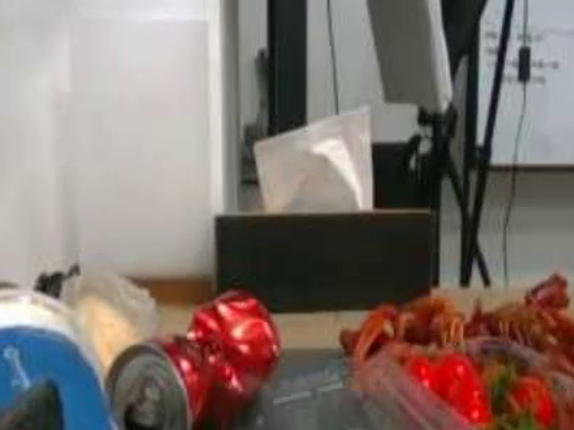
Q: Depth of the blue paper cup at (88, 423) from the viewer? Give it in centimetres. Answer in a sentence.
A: The z-distance from the camera to the blue paper cup at (88, 423) is 24.6 cm.
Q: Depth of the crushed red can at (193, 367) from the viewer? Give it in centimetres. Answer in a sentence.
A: The z-distance from the camera to the crushed red can at (193, 367) is 37.1 cm.
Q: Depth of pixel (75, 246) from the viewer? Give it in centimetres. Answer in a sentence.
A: The z-distance from the camera to pixel (75, 246) is 82.0 cm.
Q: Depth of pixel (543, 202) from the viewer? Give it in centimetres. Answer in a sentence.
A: The z-distance from the camera to pixel (543, 202) is 283.7 cm.
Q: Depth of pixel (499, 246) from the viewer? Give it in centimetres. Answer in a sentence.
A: The z-distance from the camera to pixel (499, 246) is 283.9 cm.
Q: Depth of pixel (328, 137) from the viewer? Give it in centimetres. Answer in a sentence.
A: The z-distance from the camera to pixel (328, 137) is 73.7 cm.
